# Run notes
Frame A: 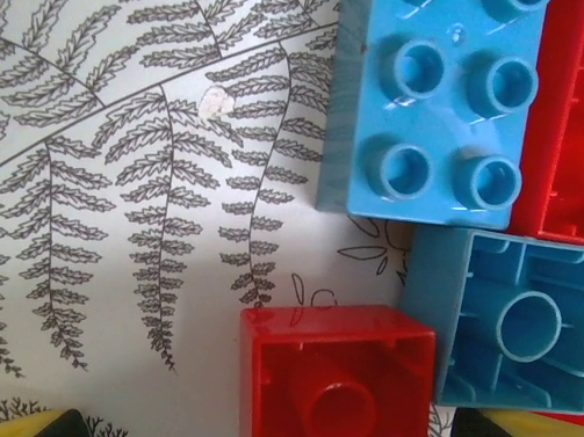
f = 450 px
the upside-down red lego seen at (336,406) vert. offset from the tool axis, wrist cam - 0.8 centimeters up
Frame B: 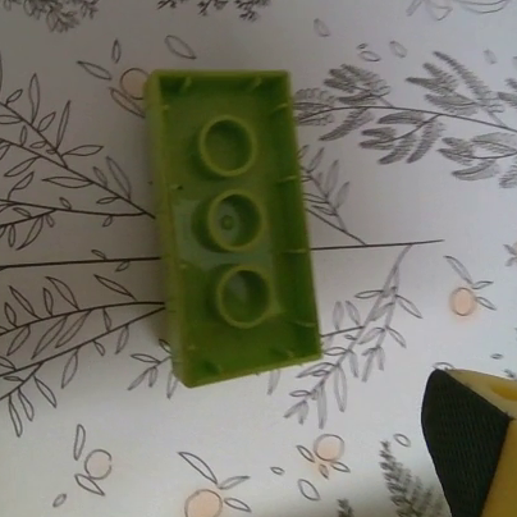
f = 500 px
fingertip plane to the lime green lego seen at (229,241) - 2.7 centimeters
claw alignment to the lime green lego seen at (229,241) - 0.6 centimeters right, 1.8 centimeters up
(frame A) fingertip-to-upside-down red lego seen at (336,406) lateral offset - 1.3 centimeters right
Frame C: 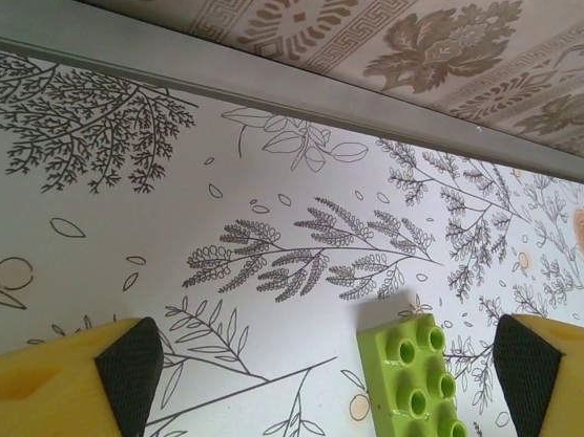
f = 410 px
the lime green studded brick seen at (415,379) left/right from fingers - 3.1 centimeters right
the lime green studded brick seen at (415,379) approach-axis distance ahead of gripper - 2.7 centimeters
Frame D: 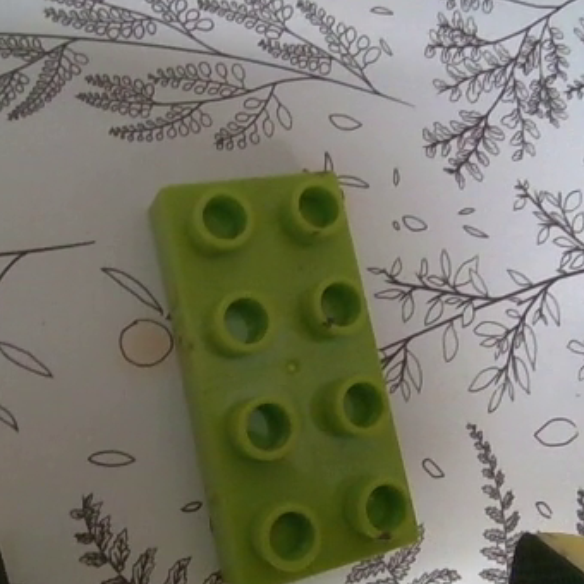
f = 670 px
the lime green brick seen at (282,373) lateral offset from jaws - 0.4 centimeters right
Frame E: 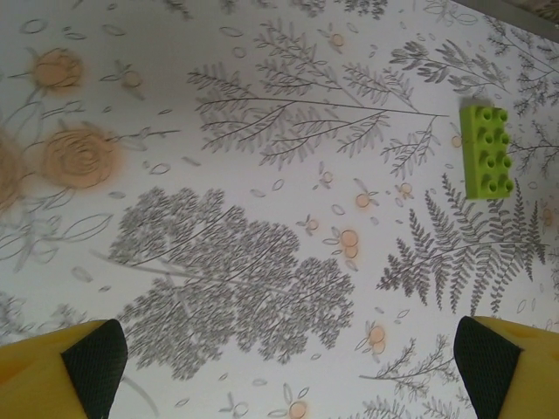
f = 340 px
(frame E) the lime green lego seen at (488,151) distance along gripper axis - 15.6 centimeters
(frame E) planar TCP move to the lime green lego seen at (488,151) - 13.8 centimeters right, 0.7 centimeters up
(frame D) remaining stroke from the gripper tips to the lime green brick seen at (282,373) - 2.1 centimeters
